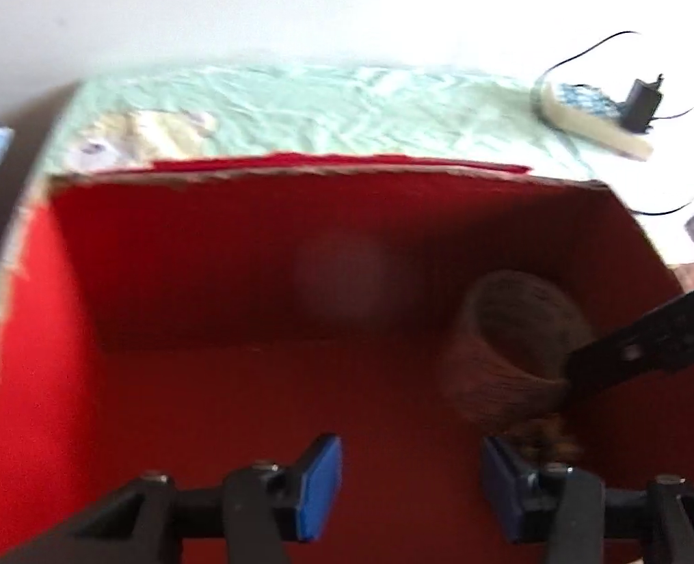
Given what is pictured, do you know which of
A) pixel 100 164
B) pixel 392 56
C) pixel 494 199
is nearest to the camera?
pixel 494 199

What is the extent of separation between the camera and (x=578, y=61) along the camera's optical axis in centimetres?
64.6

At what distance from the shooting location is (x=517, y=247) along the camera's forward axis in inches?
11.09

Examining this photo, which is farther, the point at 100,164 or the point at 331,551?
the point at 100,164

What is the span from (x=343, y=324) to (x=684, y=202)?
0.488 meters

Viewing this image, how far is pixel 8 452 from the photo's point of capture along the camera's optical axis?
0.129m

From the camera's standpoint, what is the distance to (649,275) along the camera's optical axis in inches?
8.93

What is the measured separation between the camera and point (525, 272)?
0.980 feet

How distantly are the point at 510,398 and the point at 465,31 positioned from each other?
0.522 meters

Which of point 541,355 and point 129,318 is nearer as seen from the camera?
point 129,318

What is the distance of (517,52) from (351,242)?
20.98 inches

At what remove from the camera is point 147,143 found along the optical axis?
0.433m

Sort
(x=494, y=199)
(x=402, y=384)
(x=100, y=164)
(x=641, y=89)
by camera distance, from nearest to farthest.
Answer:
1. (x=494, y=199)
2. (x=402, y=384)
3. (x=100, y=164)
4. (x=641, y=89)

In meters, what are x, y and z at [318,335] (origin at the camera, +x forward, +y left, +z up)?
(0.308, 0.017, -0.032)

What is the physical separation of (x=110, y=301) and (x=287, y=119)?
302 mm

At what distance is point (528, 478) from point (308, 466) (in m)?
0.049

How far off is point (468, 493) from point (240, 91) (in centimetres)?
45.6

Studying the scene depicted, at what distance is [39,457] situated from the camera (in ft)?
0.512

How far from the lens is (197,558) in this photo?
0.698 ft

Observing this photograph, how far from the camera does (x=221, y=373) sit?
28.6 cm

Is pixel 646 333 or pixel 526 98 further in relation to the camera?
pixel 526 98

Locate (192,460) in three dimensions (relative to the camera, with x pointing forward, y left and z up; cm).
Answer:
(24.8, 8.4, -9.1)

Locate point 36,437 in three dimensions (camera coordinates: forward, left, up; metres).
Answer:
(0.158, 0.118, -0.054)
